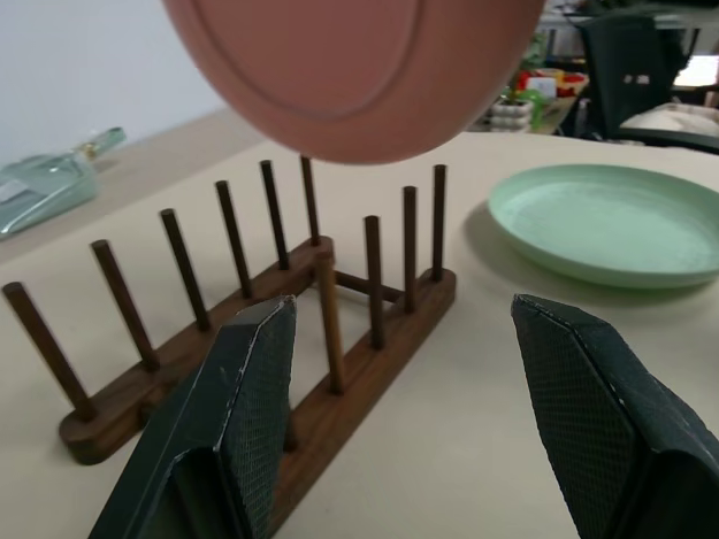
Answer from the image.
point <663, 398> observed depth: 6.3 centimeters
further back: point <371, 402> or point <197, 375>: point <371, 402>
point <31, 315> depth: 18.1 centimeters
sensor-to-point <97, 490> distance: 20.1 centimeters
